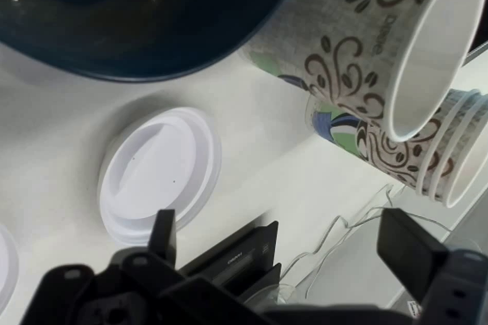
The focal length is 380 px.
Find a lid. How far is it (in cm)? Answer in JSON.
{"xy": [163, 168], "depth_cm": 25.4}
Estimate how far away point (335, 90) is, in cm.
19.7
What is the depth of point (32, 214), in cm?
20.5
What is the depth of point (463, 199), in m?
0.64
